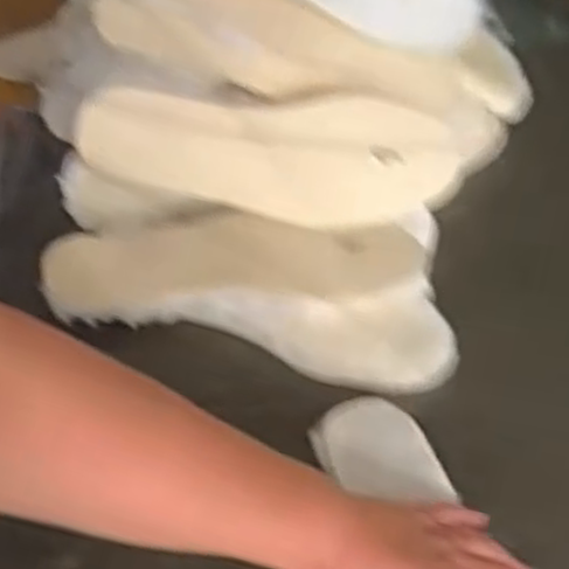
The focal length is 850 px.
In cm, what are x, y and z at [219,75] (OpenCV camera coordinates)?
(-5.0, -15.3, 65.1)

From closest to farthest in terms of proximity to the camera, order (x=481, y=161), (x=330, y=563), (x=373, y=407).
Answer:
(x=330, y=563), (x=373, y=407), (x=481, y=161)

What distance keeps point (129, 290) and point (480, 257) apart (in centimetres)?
28.2

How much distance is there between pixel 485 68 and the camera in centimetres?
72.8

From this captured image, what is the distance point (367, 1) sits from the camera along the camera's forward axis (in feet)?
2.06

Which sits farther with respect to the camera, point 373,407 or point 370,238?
point 370,238

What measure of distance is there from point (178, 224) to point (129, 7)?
0.16 meters

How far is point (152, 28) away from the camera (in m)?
0.65

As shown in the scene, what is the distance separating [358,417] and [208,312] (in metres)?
0.14

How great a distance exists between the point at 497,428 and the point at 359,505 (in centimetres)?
15.7

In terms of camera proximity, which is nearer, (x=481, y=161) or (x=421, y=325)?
(x=421, y=325)

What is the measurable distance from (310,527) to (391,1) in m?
0.38

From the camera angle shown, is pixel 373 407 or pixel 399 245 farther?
pixel 399 245

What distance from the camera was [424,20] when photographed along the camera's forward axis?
636mm

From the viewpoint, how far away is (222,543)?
17.27 inches

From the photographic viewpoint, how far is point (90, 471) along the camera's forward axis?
0.41 metres

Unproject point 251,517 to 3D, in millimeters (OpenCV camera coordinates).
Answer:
(-17, 121, 436)

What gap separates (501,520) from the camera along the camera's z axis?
56.4 cm

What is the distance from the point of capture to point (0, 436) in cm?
38.2

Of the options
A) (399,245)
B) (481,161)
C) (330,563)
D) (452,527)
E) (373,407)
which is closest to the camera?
(330,563)

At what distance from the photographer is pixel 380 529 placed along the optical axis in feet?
1.50

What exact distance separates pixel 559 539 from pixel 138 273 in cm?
33.8

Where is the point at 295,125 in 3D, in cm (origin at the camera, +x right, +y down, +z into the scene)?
(0.6, -11.3, 63.7)
